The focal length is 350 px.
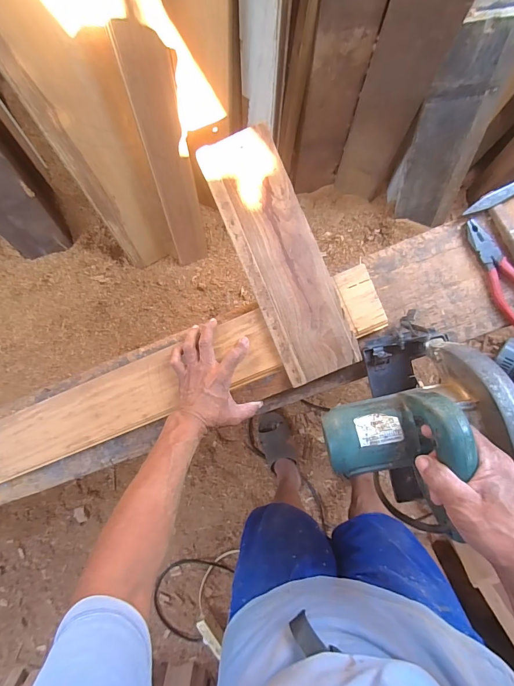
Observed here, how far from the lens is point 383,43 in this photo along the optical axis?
0.596 meters

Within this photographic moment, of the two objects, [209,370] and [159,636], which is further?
[159,636]

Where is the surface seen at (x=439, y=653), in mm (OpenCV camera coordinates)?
(233, 396, 449)

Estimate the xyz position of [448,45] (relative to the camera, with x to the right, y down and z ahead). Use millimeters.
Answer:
(310, -480, 569)

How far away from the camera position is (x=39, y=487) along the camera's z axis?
0.650m

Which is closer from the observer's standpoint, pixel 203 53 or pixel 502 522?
pixel 502 522

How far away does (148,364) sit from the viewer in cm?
58.9

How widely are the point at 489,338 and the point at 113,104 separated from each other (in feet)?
3.661

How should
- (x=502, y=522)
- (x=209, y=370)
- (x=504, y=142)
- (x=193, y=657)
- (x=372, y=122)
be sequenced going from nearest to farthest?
(x=502, y=522) < (x=209, y=370) < (x=372, y=122) < (x=504, y=142) < (x=193, y=657)

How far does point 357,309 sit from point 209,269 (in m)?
0.555

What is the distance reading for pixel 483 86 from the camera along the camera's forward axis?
0.651m

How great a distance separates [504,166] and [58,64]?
987 mm

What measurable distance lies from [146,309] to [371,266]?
25.29 inches

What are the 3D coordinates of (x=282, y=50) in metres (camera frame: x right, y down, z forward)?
(0.043, -0.486, 0.585)

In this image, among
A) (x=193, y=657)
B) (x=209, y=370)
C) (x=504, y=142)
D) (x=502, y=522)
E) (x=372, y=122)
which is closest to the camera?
(x=502, y=522)

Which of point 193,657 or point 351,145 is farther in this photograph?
point 193,657

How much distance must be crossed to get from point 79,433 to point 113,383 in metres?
0.106

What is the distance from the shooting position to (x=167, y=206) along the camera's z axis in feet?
2.684

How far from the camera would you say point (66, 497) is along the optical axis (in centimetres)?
133.1

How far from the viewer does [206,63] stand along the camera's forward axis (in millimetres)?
597

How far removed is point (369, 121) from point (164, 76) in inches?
16.97

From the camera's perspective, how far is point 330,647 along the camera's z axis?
40.6 cm

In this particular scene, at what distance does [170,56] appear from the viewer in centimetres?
57.6
